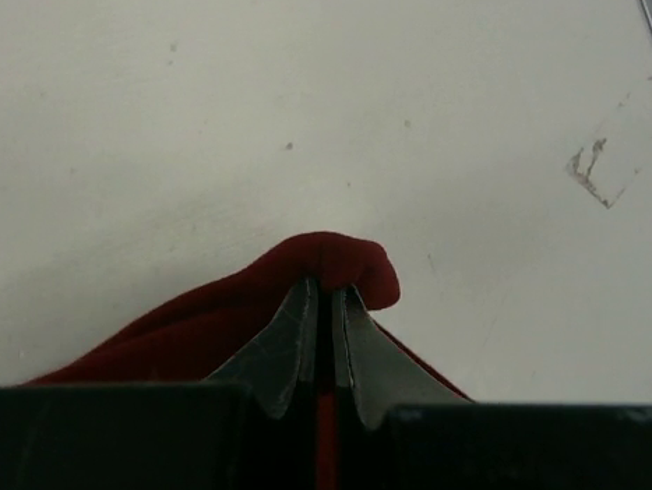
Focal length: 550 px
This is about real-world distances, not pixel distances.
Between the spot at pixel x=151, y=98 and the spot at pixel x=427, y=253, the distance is 18.1 centimeters.
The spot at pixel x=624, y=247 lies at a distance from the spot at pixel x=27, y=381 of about 37.3 centimeters.
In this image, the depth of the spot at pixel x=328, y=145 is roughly 31.9 centimeters.
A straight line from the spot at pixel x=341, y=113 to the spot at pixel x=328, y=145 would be 2.2 centimeters long.
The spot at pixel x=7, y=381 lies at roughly 26.5 centimeters from the camera.
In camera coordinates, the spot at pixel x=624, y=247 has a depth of 37.5 centimeters.
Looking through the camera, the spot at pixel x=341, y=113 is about 32.3 centimeters away.
